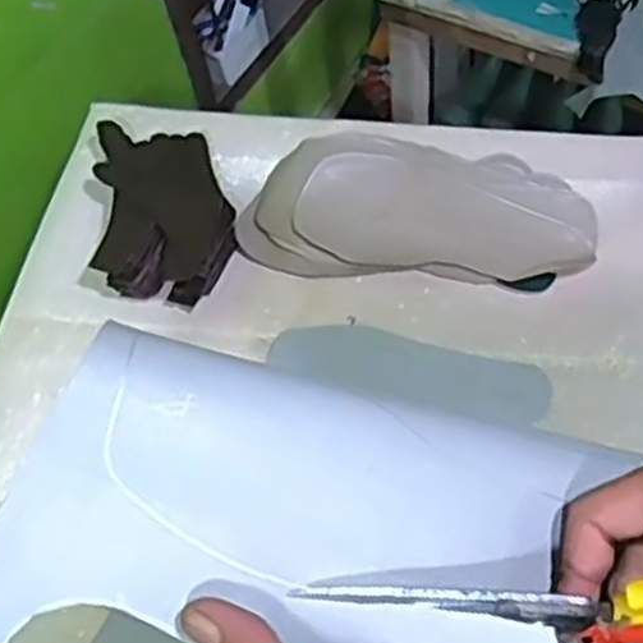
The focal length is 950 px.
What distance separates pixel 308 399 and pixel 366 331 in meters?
0.446

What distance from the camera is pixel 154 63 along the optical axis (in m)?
1.309

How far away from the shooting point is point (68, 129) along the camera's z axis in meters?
1.198

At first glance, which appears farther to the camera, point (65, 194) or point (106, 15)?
point (106, 15)

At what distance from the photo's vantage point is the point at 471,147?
87.4 cm

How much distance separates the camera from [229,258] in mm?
866

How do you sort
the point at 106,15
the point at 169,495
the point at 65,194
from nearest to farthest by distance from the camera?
the point at 169,495 → the point at 65,194 → the point at 106,15

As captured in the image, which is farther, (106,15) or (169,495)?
(106,15)

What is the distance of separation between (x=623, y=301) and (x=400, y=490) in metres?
0.497

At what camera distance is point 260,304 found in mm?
845

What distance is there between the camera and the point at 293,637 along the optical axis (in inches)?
13.32

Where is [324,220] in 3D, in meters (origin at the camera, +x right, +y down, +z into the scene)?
(0.004, -0.092, 0.845)

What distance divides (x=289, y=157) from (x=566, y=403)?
0.336 meters

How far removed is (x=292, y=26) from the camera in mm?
1588

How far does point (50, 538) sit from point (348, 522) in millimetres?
102

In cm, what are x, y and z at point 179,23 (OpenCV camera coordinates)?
(-20.8, -44.2, 138.7)

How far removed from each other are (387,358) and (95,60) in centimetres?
65.3

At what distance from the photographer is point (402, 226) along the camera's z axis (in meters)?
0.844

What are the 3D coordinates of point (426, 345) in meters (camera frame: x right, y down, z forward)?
(0.091, 0.019, 0.808)

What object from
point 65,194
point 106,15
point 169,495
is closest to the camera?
point 169,495

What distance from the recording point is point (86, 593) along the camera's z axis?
1.066ft

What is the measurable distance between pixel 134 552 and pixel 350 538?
0.076 m
